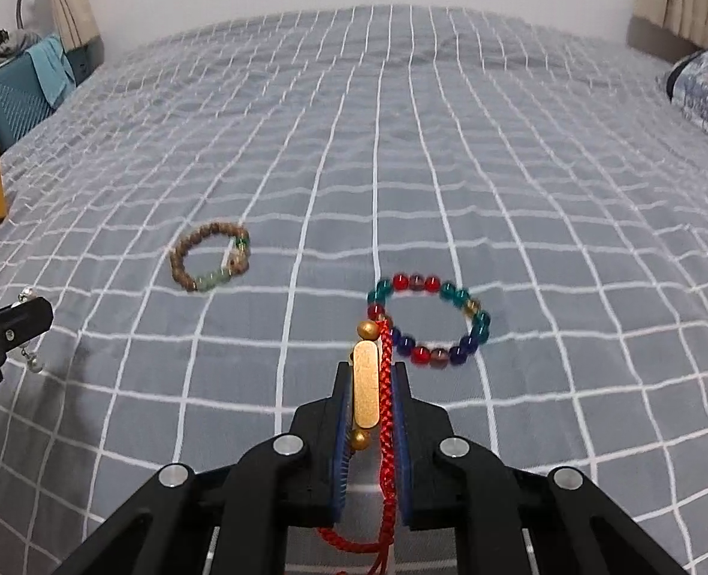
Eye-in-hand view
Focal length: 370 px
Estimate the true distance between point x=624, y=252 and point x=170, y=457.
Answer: 31.5 centimetres.
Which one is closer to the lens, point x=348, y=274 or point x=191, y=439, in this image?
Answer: Point x=191, y=439.
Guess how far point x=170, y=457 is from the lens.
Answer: 14.6 centimetres.
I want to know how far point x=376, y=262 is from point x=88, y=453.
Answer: 20.6 centimetres.
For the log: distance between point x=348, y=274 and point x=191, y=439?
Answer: 12.8 centimetres.
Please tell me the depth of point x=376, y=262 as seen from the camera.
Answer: 22.7 centimetres.
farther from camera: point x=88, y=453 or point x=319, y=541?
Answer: Point x=88, y=453.
